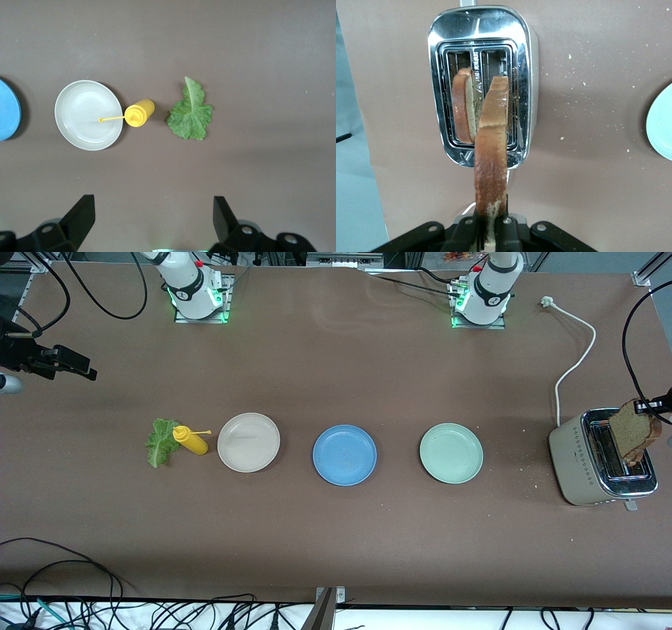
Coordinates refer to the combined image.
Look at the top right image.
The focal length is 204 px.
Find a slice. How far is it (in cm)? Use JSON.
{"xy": [492, 157], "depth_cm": 11.4}
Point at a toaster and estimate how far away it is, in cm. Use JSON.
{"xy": [483, 20], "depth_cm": 26.5}
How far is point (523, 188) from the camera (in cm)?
56.1
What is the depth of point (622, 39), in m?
0.395
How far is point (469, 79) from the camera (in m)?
0.283
